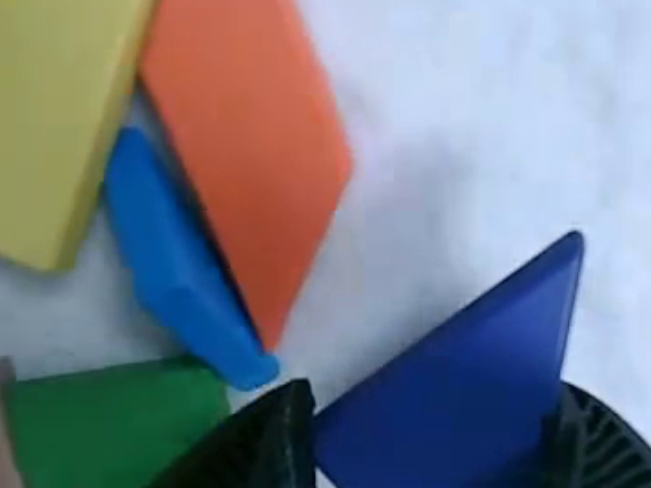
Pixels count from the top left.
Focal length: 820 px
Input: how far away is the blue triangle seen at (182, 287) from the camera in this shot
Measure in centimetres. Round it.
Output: 12 cm.
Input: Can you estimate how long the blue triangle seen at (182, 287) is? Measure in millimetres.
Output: 43 mm.
